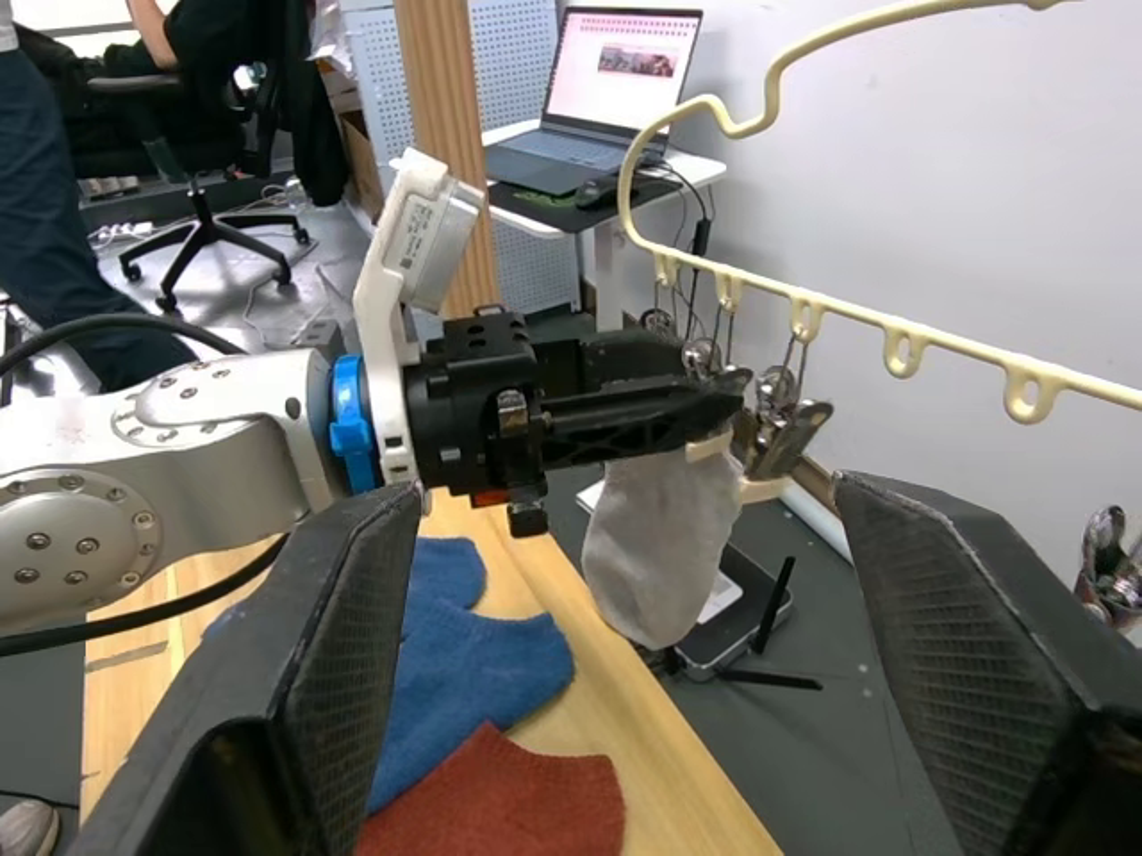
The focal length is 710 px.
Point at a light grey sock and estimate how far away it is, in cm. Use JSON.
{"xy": [664, 516], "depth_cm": 28.7}
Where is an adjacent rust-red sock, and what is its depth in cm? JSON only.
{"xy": [496, 801], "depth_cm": 34.4}
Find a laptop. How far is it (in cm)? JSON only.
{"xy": [620, 70], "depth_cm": 130.0}
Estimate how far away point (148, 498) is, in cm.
20.2
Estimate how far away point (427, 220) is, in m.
0.205
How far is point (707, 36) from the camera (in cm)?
127.1
